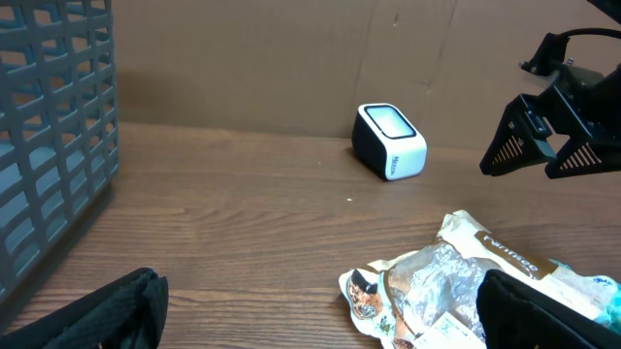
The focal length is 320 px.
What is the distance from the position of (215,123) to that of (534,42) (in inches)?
24.35

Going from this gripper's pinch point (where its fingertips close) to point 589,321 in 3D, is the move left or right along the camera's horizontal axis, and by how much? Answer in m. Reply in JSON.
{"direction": "right", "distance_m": 0.057}

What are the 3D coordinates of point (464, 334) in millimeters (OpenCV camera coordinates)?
(120, 125, 245)

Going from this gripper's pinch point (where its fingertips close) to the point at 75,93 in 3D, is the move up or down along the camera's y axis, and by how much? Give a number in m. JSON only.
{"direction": "up", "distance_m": 0.104}

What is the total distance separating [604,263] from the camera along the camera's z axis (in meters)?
0.398

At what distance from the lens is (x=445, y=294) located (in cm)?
27.3

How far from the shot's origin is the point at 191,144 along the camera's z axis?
21.18 inches

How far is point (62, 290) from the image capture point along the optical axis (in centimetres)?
27.1

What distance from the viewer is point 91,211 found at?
1.116 feet

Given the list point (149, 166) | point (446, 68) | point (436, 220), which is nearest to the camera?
point (436, 220)

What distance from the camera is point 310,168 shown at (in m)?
0.517

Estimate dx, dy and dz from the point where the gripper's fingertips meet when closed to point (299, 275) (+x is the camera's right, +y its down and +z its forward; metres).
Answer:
(-0.012, 0.068, 0.225)

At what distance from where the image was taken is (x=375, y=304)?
0.276 meters

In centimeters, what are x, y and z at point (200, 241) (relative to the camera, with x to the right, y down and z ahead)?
(-12.1, 7.2, 34.3)

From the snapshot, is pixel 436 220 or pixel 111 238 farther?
pixel 436 220

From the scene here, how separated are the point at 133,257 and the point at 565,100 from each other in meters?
0.436

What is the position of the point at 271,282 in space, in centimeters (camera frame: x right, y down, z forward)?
(-3.9, 10.4, 30.7)

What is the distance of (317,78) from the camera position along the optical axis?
0.585 meters

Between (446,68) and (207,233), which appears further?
(446,68)

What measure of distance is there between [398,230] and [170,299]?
27.1 centimetres

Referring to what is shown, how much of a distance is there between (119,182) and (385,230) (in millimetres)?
355

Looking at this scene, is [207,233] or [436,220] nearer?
[207,233]

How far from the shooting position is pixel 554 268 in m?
0.313

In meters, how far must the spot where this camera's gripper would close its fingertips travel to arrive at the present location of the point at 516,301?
0.054

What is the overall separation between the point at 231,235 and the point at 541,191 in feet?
1.763

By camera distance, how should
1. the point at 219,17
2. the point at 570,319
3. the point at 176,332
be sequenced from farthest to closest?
the point at 219,17 → the point at 176,332 → the point at 570,319

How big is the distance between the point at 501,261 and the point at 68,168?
407 millimetres
